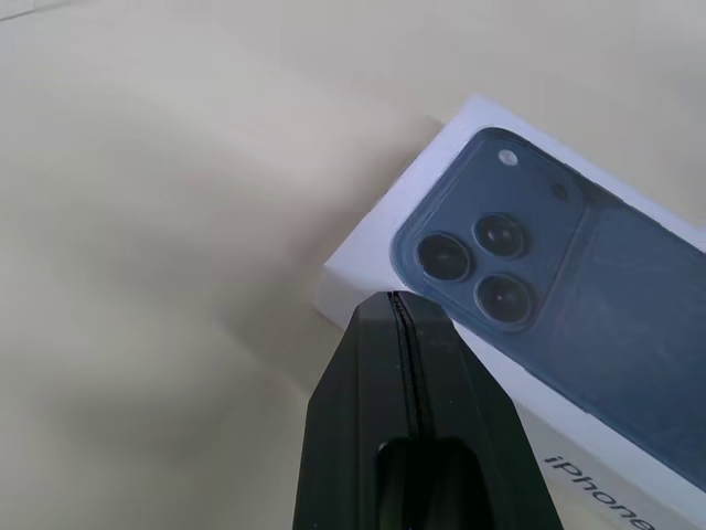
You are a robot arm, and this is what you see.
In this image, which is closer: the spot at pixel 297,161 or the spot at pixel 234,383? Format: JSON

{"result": "spot at pixel 234,383"}

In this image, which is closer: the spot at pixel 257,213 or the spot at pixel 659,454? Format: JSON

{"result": "spot at pixel 659,454"}

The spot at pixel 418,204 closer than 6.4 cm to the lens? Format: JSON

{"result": false}

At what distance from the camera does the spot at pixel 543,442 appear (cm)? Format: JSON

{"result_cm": 9.7}

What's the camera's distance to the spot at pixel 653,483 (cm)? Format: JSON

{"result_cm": 9.3}

